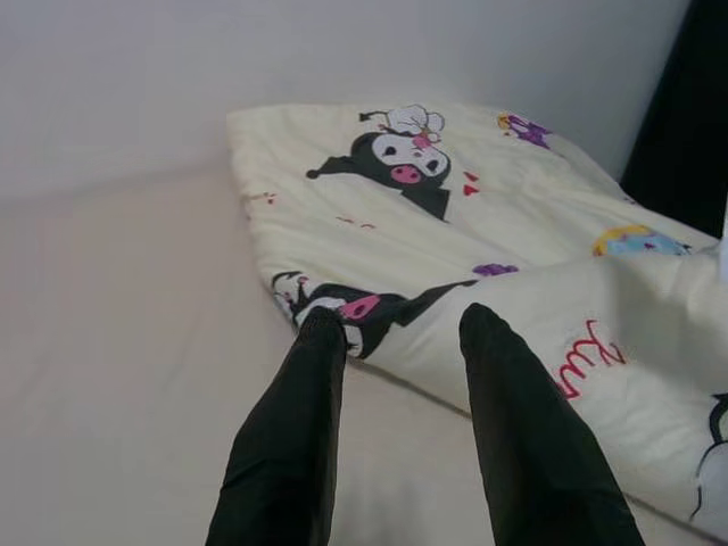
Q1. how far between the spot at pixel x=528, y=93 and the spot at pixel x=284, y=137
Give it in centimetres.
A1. 50.1 cm

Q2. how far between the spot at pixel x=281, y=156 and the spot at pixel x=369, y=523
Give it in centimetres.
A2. 47.8 cm

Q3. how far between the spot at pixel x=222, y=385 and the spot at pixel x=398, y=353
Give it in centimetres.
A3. 18.3 cm

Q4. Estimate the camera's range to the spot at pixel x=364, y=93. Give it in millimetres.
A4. 779 mm

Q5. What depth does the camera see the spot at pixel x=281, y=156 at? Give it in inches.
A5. 25.8 in

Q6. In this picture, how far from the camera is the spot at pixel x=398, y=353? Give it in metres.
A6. 0.406 m

